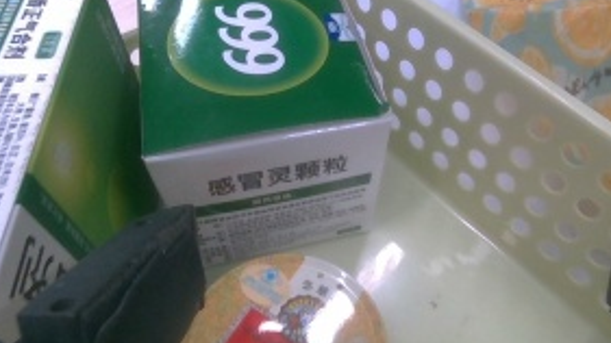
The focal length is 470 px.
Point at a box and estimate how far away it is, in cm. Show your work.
Location: (268, 113)
Endpoints: (144, 128), (369, 78)
Size in the image = √((369 − 144)² + (128 − 78)²) = 230 px
Physical size ≈ 7.1 cm
Distance from the camera = focal length × physical size / size in the image = 470 × 7.1 / 230 = 14.5 cm
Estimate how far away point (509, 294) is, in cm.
20.1
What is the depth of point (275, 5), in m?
0.171
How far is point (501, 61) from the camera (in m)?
0.162
